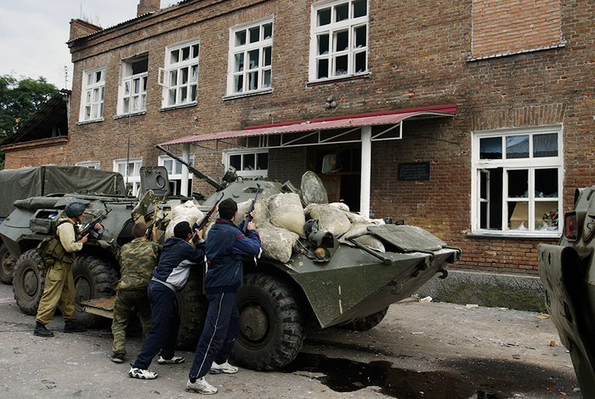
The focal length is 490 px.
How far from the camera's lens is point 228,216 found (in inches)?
166

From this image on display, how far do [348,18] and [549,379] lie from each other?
8498mm

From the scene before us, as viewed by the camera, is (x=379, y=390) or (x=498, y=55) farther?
(x=498, y=55)

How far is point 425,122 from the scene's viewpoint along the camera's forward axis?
9367mm

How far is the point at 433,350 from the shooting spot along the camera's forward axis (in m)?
5.48

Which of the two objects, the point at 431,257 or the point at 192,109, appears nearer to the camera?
the point at 431,257

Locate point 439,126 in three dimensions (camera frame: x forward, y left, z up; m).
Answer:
(9.23, -2.68, 1.37)

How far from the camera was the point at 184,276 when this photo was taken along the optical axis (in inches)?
181

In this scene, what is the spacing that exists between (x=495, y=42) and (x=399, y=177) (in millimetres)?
2987

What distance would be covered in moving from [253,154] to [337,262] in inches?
325

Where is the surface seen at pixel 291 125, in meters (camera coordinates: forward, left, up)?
(10.31, 0.12, 1.55)

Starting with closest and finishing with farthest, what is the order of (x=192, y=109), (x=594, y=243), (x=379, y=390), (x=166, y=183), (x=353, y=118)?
(x=594, y=243)
(x=379, y=390)
(x=166, y=183)
(x=353, y=118)
(x=192, y=109)

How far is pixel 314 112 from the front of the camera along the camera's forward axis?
11.0 meters

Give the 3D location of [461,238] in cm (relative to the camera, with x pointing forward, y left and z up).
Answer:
(891, -299, -71)

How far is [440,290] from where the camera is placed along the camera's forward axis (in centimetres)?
867

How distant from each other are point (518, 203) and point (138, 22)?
12466mm

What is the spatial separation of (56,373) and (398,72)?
8083 millimetres

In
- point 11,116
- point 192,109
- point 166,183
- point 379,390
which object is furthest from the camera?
point 11,116

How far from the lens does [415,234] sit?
5082mm

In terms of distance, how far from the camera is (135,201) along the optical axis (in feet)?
24.1

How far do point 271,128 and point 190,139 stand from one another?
2.35 meters

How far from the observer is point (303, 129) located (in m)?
9.16

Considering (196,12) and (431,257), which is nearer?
(431,257)
